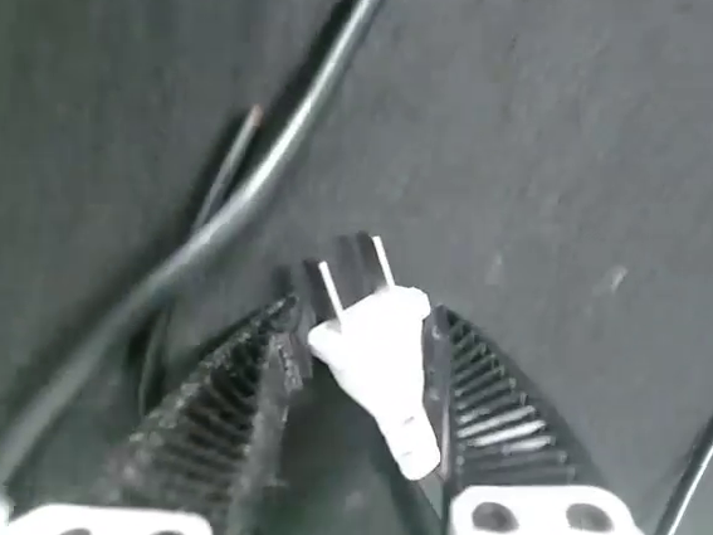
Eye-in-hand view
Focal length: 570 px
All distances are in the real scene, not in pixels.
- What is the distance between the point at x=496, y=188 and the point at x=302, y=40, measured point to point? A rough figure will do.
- 5 centimeters
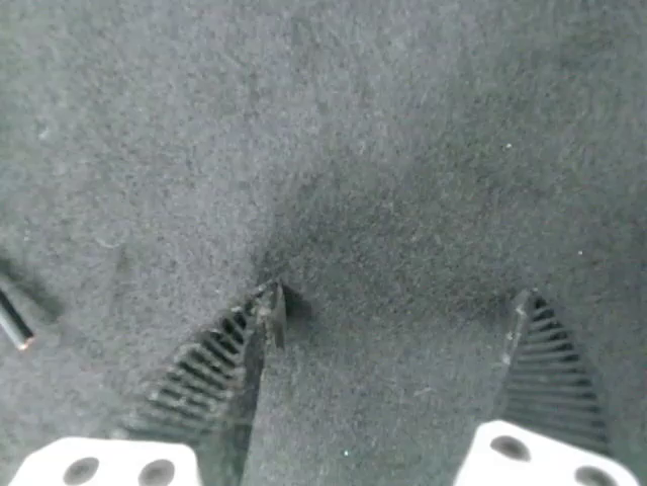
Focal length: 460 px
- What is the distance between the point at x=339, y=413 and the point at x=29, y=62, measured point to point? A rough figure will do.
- 11 centimeters
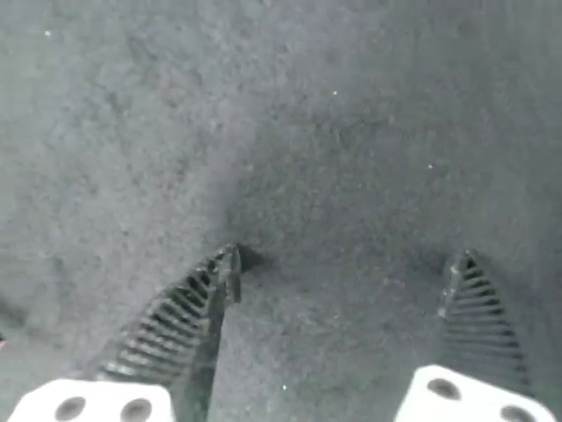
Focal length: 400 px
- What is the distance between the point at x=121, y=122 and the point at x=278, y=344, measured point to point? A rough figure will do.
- 8 centimeters
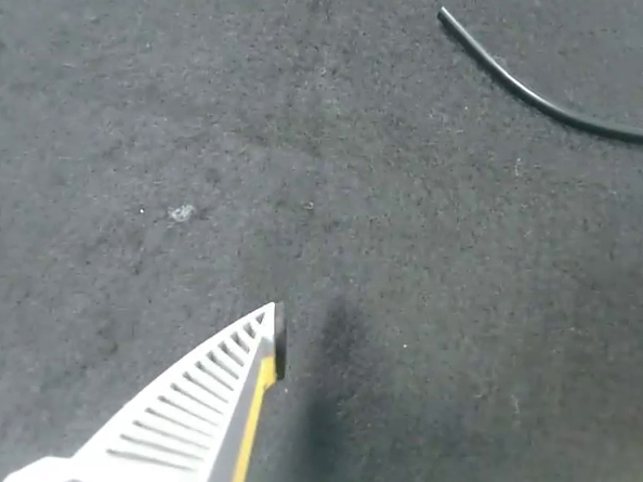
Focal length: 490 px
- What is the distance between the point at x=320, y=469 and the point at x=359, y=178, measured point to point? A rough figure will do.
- 9 centimeters
